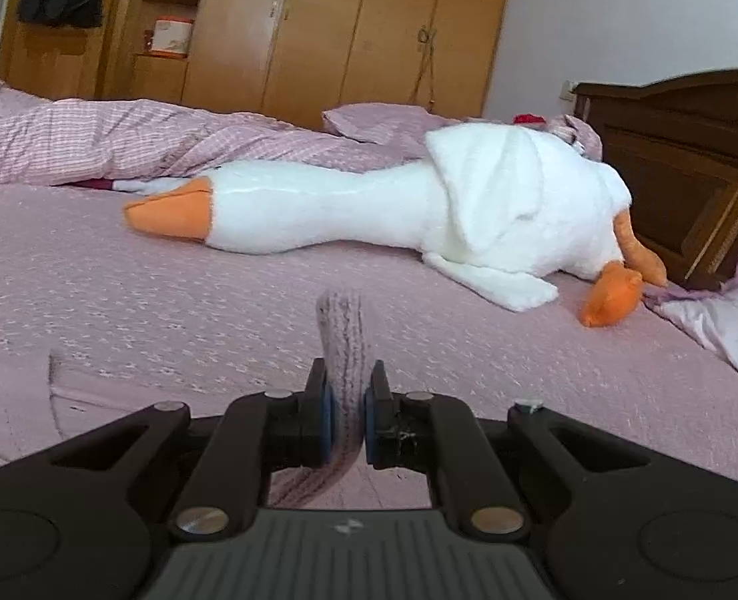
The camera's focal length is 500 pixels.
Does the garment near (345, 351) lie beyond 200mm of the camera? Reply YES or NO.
NO

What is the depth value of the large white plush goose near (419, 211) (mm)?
743

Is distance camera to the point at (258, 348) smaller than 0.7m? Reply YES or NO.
YES

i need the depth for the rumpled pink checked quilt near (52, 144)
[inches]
27.6

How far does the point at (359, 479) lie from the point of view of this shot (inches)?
11.7

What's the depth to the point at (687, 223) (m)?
1.140

